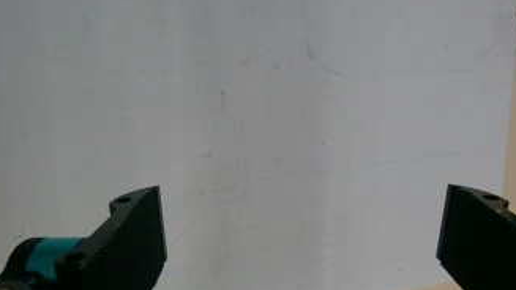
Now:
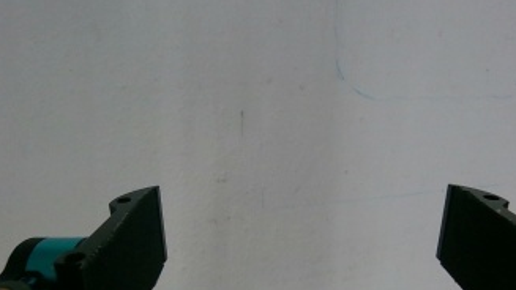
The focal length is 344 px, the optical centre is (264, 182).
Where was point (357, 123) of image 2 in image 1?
[329, 98]
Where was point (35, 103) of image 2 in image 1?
[31, 88]
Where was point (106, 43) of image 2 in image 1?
[94, 31]
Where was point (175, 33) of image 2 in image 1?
[157, 20]
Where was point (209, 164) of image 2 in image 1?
[194, 140]
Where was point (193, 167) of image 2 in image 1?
[180, 144]
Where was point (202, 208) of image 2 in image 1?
[190, 182]
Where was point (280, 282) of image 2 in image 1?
[266, 250]
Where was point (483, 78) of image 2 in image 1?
[443, 52]
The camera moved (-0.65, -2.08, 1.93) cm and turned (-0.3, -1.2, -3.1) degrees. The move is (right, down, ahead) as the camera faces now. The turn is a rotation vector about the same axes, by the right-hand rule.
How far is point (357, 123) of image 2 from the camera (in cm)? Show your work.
Same point in image 1: (329, 98)
Lens distortion: small
With the camera's turn undone = (329, 98) rotated by (0.3, 1.2, 3.1) degrees = (341, 100)
Shift in y = 100 - 123 = -23 px
Pixels from centre = 100 - 182 = -82 px
Depth = (focal length * move down - pixels from centre * move ahead) / shift = (344 * (-2.08) - (-82) * 1.93) / (-23) = (-715.52 - (-158.26)) / (-23) = -557.26 / (-23) = 24.2 cm
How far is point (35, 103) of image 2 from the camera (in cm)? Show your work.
Same point in image 1: (31, 88)
Lens distortion: small
With the camera's turn undone = (31, 88) rotated by (0.3, 1.2, 3.1) degrees = (46, 75)
Shift in y = 75 - 103 = -28 px
Pixels from centre = 75 - 182 = -107 px
Depth = (focal length * move down - pixels from centre * move ahead) / shift = (344 * (-2.08) - (-107) * 1.93) / (-28) = (-715.52 - (-206.51)) / (-28) = -509.01 / (-28) = 18.2 cm
